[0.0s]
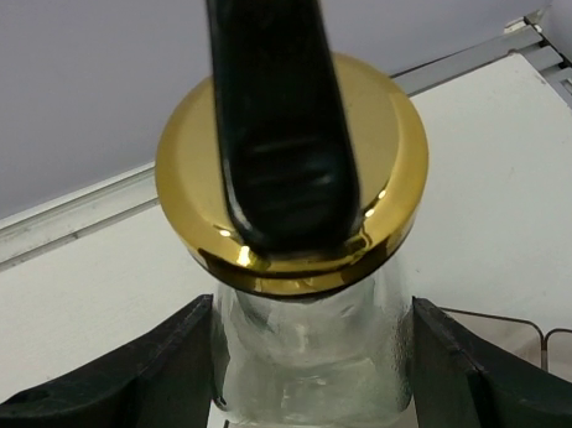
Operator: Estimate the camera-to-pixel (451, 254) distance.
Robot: 33.4 cm
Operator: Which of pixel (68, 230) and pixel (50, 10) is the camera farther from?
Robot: Pixel (68, 230)
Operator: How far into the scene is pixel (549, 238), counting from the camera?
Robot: 33.4 cm
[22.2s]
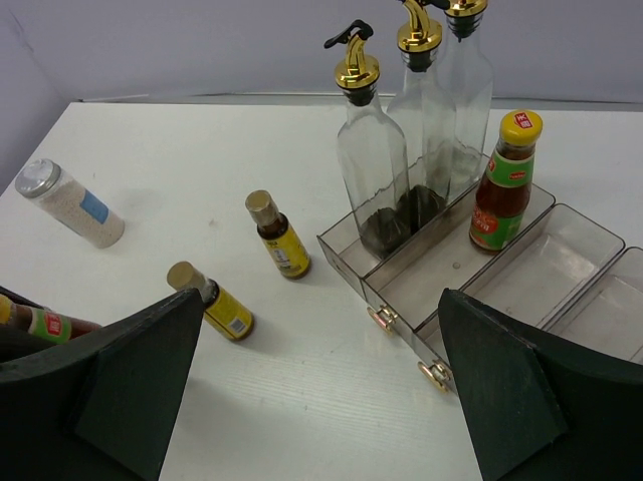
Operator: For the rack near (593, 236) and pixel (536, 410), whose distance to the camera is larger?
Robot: The rack near (593, 236)
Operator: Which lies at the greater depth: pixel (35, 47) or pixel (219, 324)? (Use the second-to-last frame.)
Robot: Pixel (35, 47)
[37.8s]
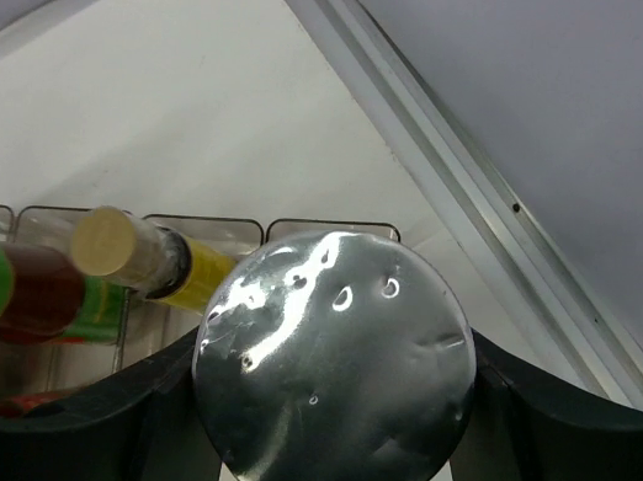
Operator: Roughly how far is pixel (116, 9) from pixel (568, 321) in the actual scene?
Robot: 42.2 cm
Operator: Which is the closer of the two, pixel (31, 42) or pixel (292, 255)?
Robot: Pixel (292, 255)
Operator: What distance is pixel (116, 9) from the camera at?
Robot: 39.6 cm
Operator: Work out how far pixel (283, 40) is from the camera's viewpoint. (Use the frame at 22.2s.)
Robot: 63.5 cm
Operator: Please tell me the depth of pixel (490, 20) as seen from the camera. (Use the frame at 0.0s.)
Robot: 42.7 cm
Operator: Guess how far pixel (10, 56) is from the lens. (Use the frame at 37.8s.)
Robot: 39.7 cm
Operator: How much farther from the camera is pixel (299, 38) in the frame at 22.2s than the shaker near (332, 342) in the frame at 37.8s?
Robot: 53.3 cm
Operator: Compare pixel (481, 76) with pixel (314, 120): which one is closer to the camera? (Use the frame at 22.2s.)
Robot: Pixel (481, 76)
